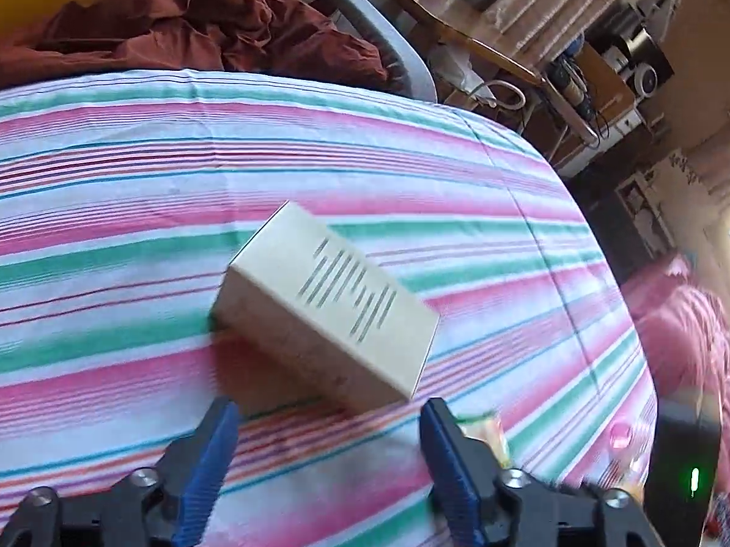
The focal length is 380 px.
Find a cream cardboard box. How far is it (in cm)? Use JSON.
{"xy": [331, 305], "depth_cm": 15.7}
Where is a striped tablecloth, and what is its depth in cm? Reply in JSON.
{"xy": [31, 305], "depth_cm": 14.1}
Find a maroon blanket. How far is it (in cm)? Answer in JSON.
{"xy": [190, 24], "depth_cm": 32.1}
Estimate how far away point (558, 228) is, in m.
0.421
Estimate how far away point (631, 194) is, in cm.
181.6
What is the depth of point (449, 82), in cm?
78.4
